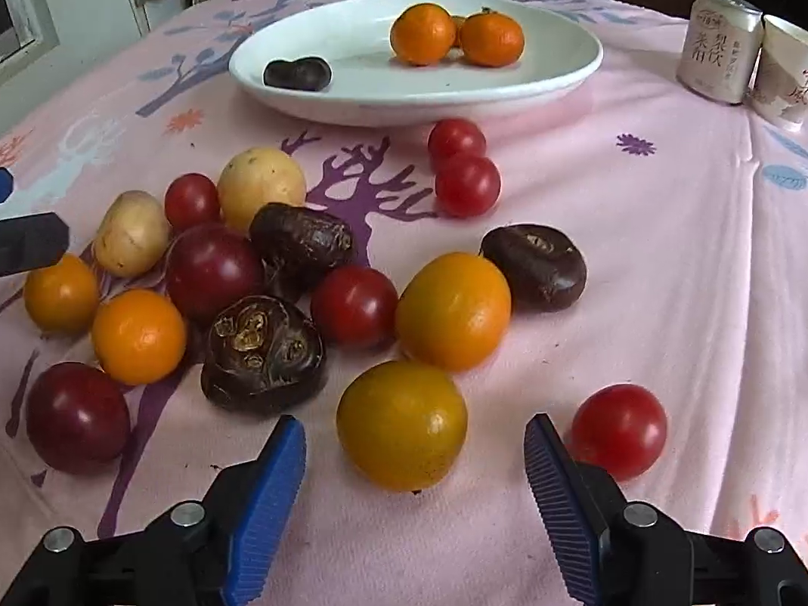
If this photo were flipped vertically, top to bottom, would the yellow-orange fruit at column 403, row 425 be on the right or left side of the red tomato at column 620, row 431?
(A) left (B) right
A
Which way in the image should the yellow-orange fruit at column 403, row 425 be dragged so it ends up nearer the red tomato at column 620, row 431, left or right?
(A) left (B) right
B
